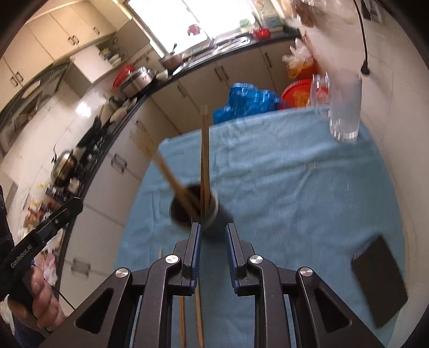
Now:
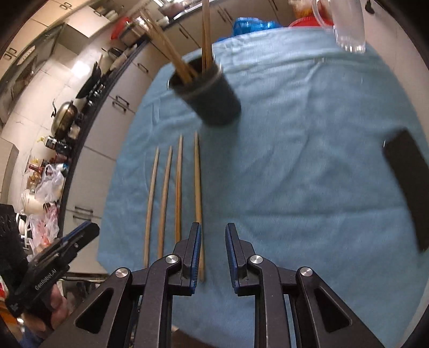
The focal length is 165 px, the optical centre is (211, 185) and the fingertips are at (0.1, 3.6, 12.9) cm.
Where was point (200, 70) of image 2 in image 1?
[200, 202]
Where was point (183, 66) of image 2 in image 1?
[182, 193]
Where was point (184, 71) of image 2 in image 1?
[184, 198]
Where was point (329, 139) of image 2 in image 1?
[305, 260]
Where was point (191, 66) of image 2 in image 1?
[190, 191]
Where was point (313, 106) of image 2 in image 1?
[296, 229]
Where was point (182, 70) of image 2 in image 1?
[182, 197]
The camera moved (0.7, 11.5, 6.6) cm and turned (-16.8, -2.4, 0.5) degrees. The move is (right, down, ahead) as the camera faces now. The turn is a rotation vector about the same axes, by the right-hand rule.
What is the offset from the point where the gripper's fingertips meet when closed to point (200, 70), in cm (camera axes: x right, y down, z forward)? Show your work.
Match in image 1: (200, 202)
Lens distortion: too large to triangulate
Depth ≈ 21.0 cm
Right of the camera ≈ -1.6 cm
Down from the camera ≈ -17.9 cm
Offset = (right, down, depth) - fingertips = (-1.6, -17.9, 21.0) - (0.1, 3.6, 12.9) = (-1.7, -21.5, 8.1) cm
Between the fingers? no
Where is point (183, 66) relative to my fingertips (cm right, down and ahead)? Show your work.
Match in image 1: (182, 193)
Lens distortion: too large to triangulate
Depth ≈ 20.1 cm
Right of the camera ≈ -4.3 cm
Down from the camera ≈ -18.1 cm
Offset = (right, down, depth) - fingertips = (-4.3, -18.1, 20.1) - (0.1, 3.6, 12.9) = (-4.4, -21.7, 7.2) cm
Between the fingers? no
